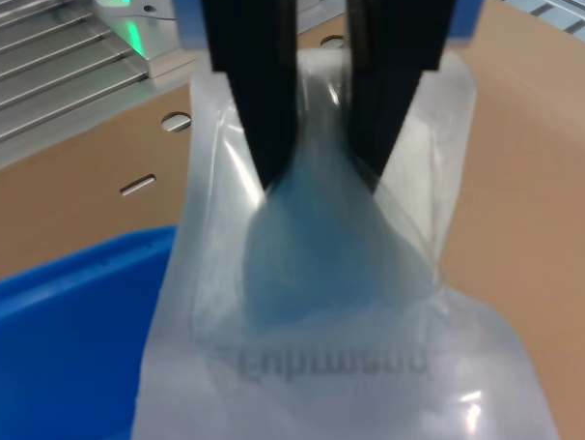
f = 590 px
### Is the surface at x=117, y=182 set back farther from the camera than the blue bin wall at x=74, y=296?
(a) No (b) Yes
(b)

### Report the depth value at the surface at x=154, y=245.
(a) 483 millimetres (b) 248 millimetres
(b)

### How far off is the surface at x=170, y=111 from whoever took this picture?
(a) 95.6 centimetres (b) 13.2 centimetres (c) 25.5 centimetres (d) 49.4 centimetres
(d)

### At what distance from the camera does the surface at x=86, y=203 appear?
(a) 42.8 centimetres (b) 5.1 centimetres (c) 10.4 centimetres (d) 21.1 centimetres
(a)

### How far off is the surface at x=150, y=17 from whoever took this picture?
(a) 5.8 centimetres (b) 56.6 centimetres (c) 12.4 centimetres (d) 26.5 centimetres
(b)

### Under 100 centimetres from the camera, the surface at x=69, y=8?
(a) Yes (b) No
(a)

